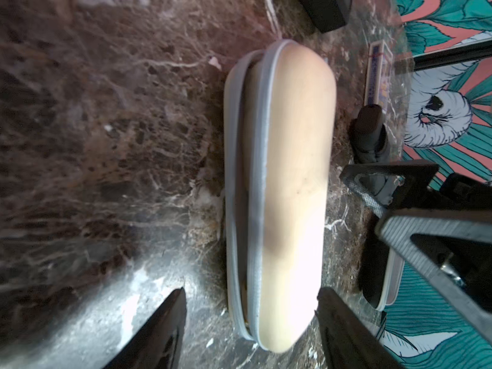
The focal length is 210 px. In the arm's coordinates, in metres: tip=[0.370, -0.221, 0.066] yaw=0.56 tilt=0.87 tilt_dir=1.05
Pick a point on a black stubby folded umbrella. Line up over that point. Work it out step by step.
Black stubby folded umbrella: pixel (369, 131)
Spot straight below the gripper: (192, 259)
Gap right in the picture: about 0.230 m
Gap up in the picture: about 0.088 m
Picture right, in the arm's axes = (cos(yaw), sin(yaw)) = (cos(0.56), sin(0.56)) = (0.847, 0.531)
Picture up, in the arm's axes = (-sin(yaw), cos(yaw)) = (-0.531, 0.847)
Move = gap right * picture right + gap up * picture up = 0.230 * (0.847, 0.531) + 0.088 * (-0.531, 0.847) = (0.148, 0.197) m
Goal = tip + move = (0.370, -0.221) + (0.148, 0.197) = (0.518, -0.024) m
Length of the move = sqrt(0.148^2 + 0.197^2) = 0.246 m
Lined up to begin with (within 0.02 m)? 0.246 >= 0.02, so no
